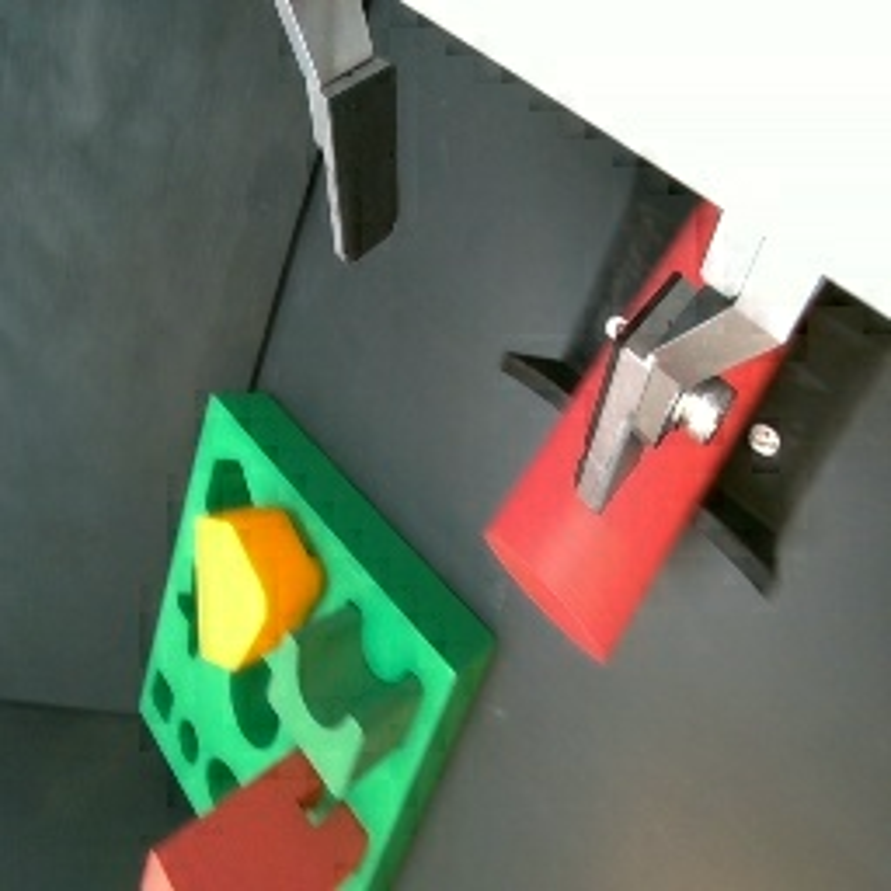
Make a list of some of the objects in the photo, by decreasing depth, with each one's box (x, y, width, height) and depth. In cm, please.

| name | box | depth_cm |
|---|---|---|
| green shape sorter board | [139, 393, 355, 495] | 30.8 |
| red block | [143, 755, 222, 136] | 29.5 |
| yellow block | [195, 508, 129, 164] | 29.1 |
| red block | [487, 205, 296, 456] | 17.9 |

